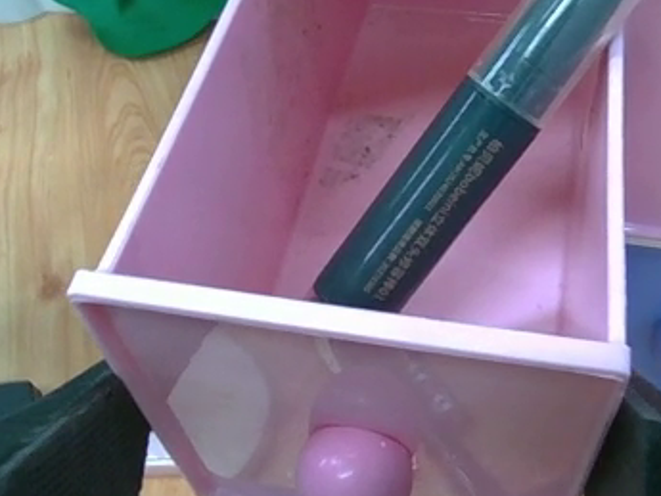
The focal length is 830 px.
[request] What's the distance from my viewpoint to the surface at <552, 270>? Answer in a sentence.
[reply] I'd estimate 18 cm.
[request] How far is the surface at <556, 180> to the surface at <409, 470>? Tell me briefly.
[reply] 10 cm or so.
[request] Could you estimate how far the surface at <223, 309> is from the camera? Tell me briefly.
[reply] 11 cm.
